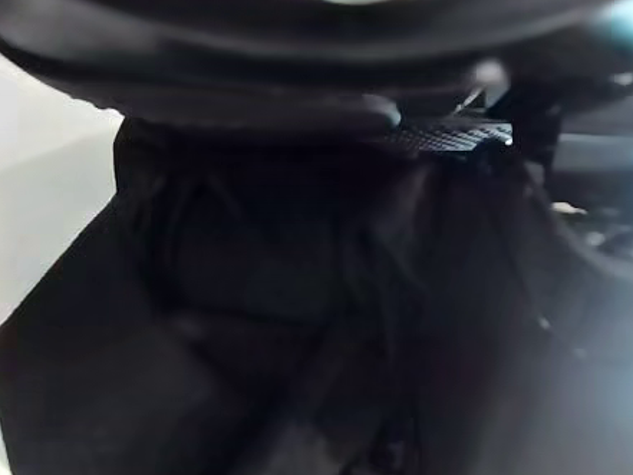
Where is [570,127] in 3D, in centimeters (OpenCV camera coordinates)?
(3.4, -1.5, 5.4)

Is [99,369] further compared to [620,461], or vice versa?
[99,369]

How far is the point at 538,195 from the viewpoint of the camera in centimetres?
5.0

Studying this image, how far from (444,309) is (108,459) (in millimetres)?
60

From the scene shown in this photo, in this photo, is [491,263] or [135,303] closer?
[491,263]

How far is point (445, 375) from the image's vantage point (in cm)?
6.0

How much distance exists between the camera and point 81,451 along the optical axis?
0.076m

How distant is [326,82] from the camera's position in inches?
2.19

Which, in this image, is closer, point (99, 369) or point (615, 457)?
point (615, 457)

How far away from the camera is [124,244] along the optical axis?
82 mm

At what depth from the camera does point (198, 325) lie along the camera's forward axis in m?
0.075

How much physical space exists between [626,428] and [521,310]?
0.017 metres

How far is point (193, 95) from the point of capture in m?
0.062

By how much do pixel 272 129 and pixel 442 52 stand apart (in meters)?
0.033

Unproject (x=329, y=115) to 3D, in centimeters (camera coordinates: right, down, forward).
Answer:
(0.2, -1.9, 6.6)

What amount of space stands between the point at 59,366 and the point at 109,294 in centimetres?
1.4

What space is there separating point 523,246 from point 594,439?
0.95 inches

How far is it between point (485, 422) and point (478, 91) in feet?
0.142

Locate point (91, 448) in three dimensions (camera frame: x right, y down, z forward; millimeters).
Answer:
(-37, 35, 75)

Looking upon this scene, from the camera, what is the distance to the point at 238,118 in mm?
69

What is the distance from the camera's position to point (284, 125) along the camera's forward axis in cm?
7.1
